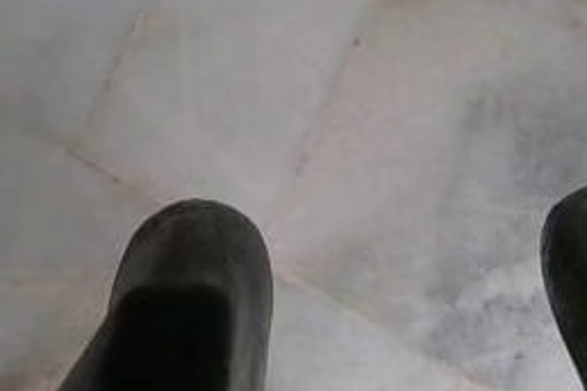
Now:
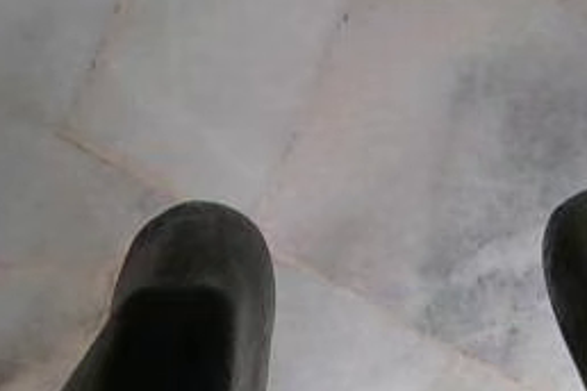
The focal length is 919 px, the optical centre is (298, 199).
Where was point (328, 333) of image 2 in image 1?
[335, 354]
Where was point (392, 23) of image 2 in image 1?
[403, 49]
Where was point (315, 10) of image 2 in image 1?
[327, 34]
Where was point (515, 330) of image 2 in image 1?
[521, 355]
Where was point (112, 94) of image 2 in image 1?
[125, 113]
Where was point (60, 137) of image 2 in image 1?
[72, 155]
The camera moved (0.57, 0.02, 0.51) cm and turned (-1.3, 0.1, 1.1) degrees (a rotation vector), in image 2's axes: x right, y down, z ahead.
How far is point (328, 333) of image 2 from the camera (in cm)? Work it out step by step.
Match in image 1: (335, 354)
Lens distortion: small
With the camera's turn undone = (335, 354) rotated by (1.3, -0.1, -1.1) degrees = (336, 332)
Disparity in x = 336 − 328 = 8 px, too small to triangulate
Depth ≈ 64.1 cm
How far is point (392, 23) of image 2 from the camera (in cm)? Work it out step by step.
Match in image 1: (403, 49)
Lens distortion: small
With the camera's turn undone = (403, 49) rotated by (1.3, -0.1, -1.1) degrees = (399, 26)
Disparity in x = 399 − 392 = 7 px, too small to triangulate
Depth ≈ 65.2 cm
